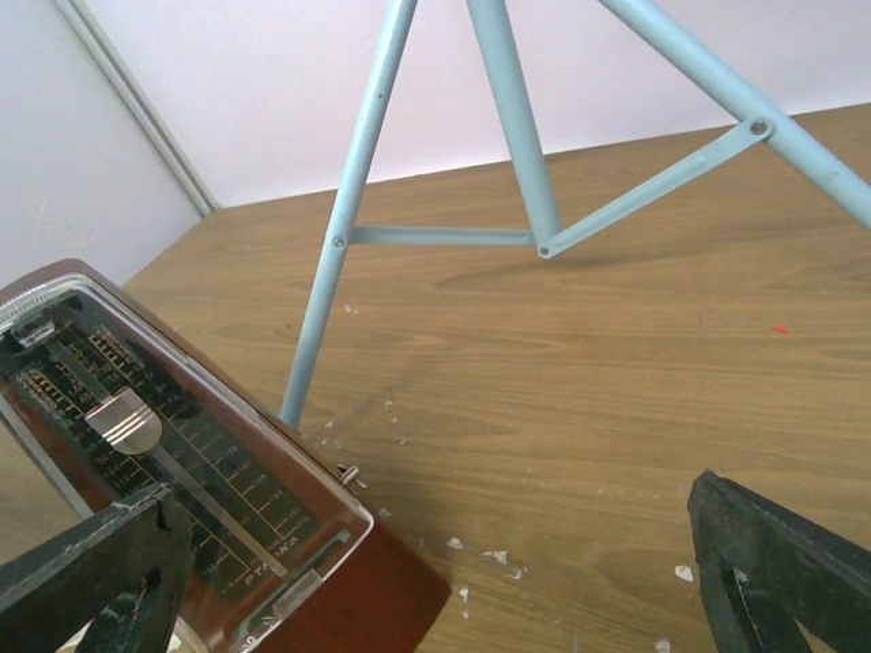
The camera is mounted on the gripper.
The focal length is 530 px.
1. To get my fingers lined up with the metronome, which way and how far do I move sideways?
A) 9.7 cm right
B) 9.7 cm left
B
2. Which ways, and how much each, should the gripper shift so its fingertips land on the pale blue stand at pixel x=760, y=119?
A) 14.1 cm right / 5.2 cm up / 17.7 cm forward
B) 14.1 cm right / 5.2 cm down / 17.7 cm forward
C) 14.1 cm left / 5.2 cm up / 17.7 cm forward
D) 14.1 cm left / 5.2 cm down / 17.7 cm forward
A
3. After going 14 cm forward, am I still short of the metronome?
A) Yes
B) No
B
